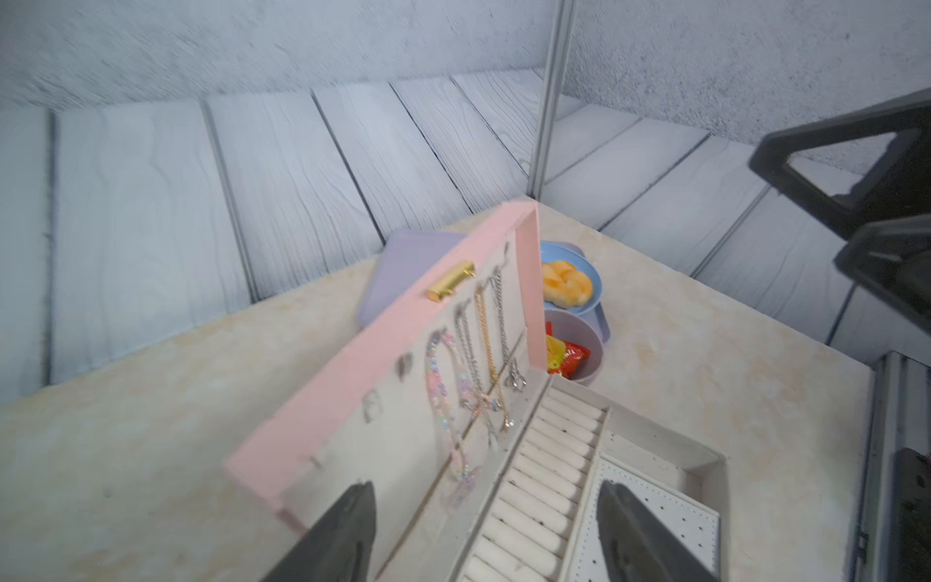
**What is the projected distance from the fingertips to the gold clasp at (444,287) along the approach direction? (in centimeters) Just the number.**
9.1

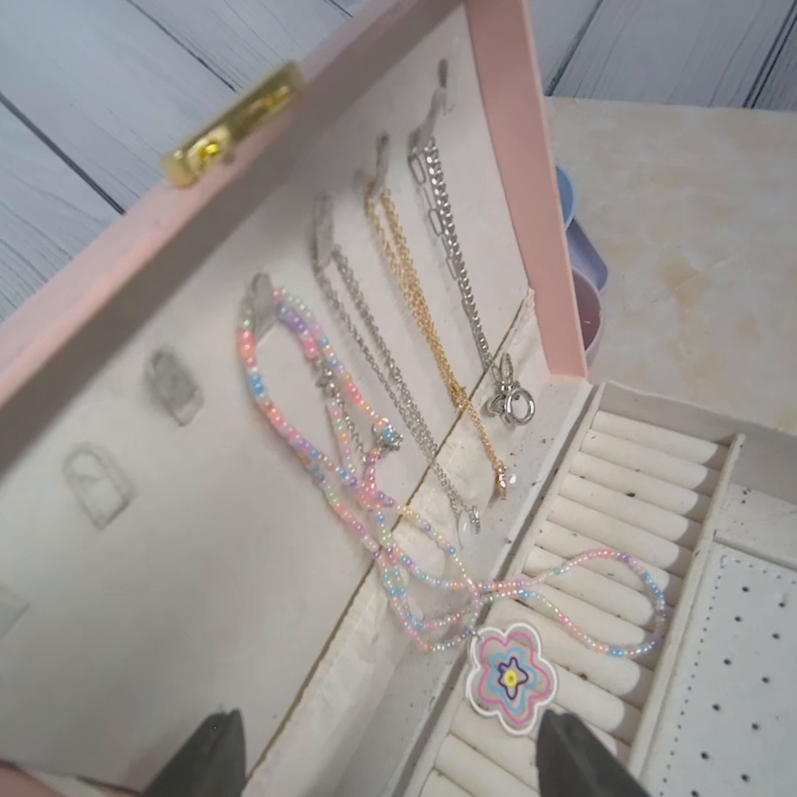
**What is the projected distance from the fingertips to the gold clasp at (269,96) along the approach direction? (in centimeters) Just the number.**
4.2

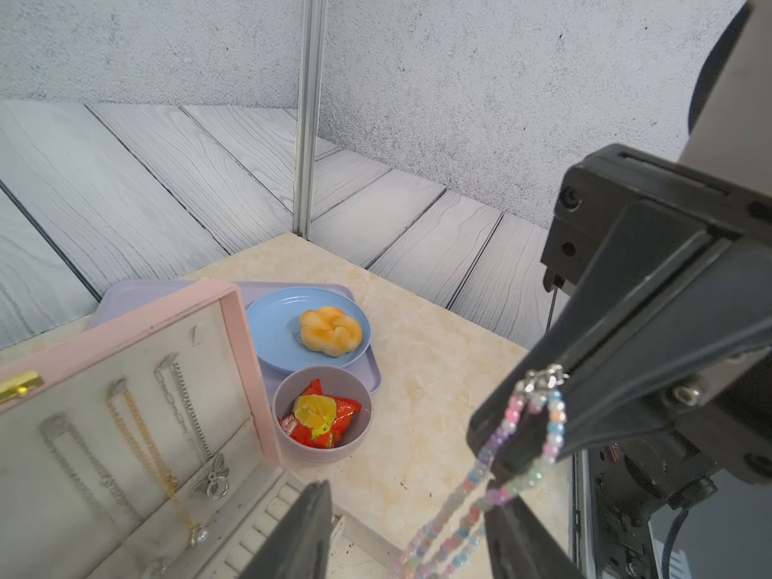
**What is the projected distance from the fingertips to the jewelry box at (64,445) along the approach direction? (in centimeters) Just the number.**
4.3

